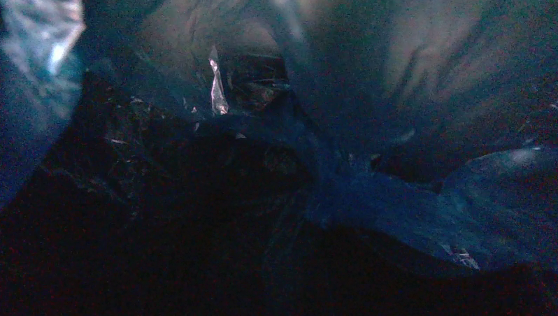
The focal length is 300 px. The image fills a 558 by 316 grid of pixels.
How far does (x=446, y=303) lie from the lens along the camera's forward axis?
4.9 cm

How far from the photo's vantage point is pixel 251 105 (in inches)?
4.94

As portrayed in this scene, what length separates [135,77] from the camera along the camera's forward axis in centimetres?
13.1

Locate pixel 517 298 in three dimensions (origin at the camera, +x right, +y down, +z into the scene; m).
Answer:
(0.029, 0.017, 0.037)

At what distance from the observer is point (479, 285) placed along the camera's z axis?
4.2cm

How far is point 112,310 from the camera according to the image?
0.06 meters

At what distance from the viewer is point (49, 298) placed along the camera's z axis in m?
0.04

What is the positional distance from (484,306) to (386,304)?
0.091 feet

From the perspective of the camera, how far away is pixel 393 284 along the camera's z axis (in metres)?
0.06

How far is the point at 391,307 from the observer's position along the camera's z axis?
63mm

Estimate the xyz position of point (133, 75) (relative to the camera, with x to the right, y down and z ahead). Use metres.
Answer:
(-0.064, -0.036, 0.131)

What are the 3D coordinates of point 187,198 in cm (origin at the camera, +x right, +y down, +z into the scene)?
(-3.5, 1.5, 11.3)

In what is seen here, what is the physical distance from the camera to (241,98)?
0.12 metres
